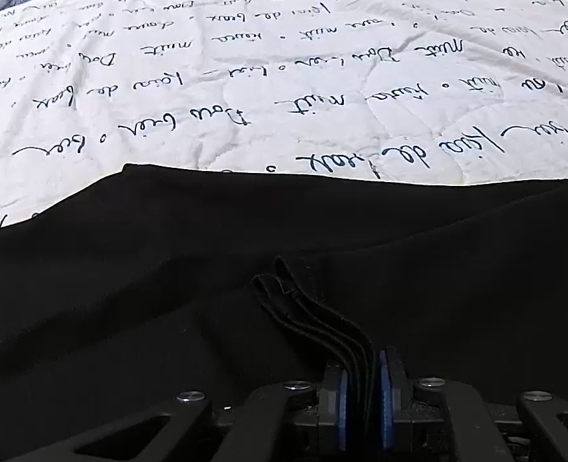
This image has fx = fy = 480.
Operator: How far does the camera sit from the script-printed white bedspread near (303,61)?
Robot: 14.1 inches
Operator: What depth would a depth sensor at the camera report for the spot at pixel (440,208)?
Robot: 8.3 inches
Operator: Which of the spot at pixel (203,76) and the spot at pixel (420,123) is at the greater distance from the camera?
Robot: the spot at pixel (203,76)
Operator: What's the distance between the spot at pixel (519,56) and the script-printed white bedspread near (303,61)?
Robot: 7.3 inches
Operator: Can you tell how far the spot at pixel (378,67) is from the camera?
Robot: 13.8 inches
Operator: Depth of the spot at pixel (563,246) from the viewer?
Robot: 7.4 inches
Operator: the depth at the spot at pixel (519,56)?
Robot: 14.3 inches
